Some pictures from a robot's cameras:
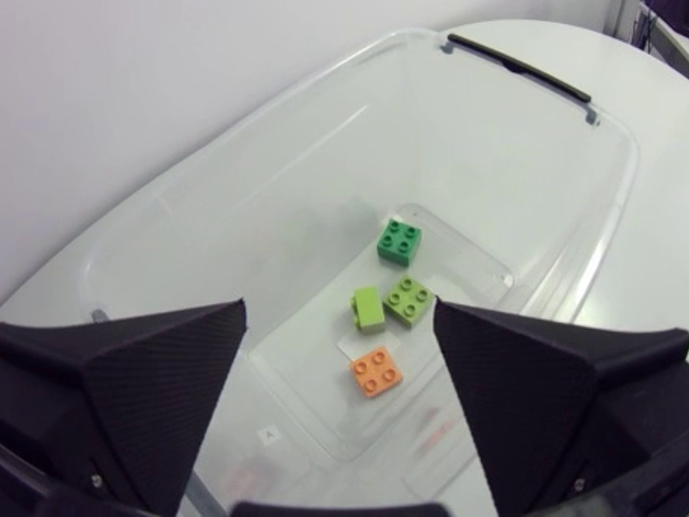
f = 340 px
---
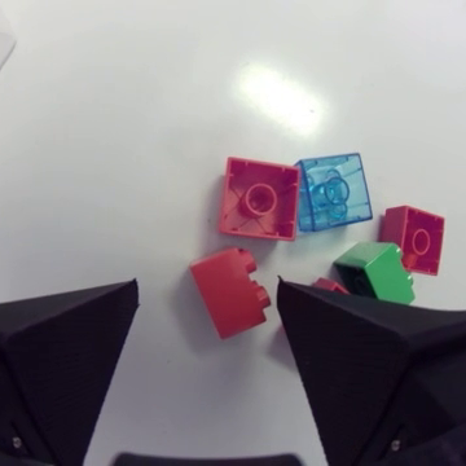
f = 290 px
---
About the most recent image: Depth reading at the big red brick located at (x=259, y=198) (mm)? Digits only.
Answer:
125
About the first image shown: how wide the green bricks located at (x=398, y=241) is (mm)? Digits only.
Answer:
37
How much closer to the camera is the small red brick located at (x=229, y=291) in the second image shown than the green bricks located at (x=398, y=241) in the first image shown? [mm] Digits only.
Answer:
196
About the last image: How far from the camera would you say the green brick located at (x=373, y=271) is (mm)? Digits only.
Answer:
109
